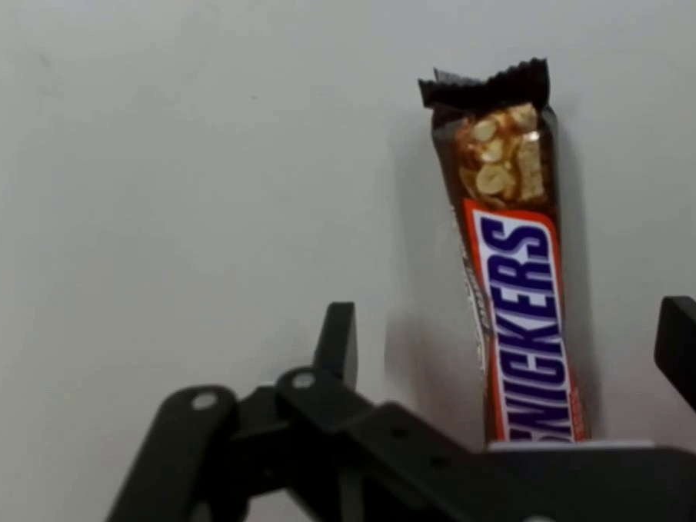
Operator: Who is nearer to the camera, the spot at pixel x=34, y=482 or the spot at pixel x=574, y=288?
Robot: The spot at pixel x=574, y=288
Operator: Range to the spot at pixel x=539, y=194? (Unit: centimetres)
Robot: Approximately 14.1cm
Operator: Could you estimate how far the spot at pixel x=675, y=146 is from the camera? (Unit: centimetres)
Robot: Approximately 15.5cm
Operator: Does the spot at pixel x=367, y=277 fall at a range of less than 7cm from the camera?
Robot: No
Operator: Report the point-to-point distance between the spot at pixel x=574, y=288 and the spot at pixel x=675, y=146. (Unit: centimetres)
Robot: Approximately 5.1cm
